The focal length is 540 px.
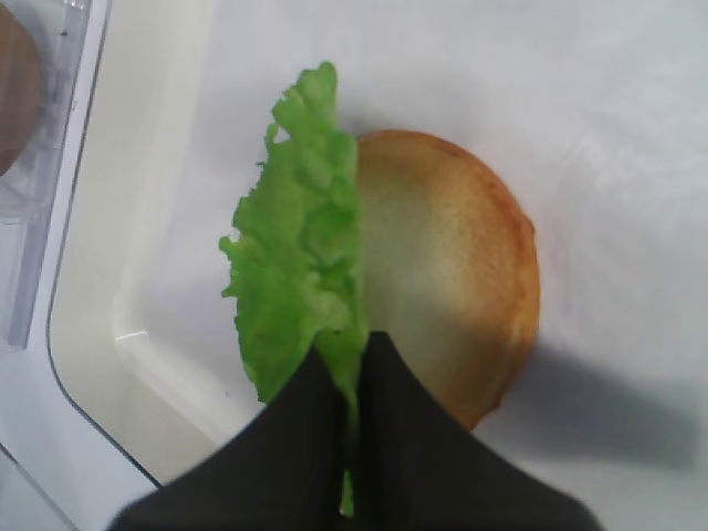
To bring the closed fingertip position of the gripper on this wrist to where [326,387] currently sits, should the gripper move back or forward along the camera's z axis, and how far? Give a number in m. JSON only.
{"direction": "back", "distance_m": 0.031}

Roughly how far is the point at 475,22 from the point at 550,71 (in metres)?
0.026

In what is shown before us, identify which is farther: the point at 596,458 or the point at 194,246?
the point at 194,246

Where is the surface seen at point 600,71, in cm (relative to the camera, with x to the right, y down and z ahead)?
(6.1, -4.5, 13.7)

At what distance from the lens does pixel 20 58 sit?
23.4 cm

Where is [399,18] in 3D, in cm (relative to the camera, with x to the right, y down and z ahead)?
(1.3, -6.9, 16.3)

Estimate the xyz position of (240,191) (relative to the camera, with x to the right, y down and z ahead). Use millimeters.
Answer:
(-44, -21, 202)

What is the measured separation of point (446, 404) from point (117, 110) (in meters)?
0.162

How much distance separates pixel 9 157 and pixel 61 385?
10.7cm

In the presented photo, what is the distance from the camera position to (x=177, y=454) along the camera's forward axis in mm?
217

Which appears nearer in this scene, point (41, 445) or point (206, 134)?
point (206, 134)

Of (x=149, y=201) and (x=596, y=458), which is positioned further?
(x=149, y=201)

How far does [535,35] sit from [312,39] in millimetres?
73

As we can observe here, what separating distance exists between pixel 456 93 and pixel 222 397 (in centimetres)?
14.7

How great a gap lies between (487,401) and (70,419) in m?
0.229

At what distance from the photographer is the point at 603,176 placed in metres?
0.139

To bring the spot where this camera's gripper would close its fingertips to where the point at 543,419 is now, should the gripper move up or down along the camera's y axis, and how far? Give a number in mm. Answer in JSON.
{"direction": "down", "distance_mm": 23}

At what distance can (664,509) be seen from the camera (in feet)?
0.460

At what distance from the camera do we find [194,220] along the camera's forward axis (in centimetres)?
21.6

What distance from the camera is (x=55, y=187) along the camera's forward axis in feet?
0.876

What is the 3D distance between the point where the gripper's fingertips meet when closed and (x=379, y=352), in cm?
1.9

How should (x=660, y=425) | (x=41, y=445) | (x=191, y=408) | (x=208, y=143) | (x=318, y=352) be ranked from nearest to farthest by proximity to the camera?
(x=318, y=352)
(x=660, y=425)
(x=208, y=143)
(x=191, y=408)
(x=41, y=445)

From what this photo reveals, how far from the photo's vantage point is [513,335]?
139 millimetres

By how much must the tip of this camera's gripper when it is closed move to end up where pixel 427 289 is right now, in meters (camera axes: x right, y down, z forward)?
(0.020, -0.014, 0.026)

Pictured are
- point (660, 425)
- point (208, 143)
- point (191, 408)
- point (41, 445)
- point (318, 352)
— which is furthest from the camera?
point (41, 445)

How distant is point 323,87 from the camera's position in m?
0.133

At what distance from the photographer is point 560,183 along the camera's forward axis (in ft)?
0.473
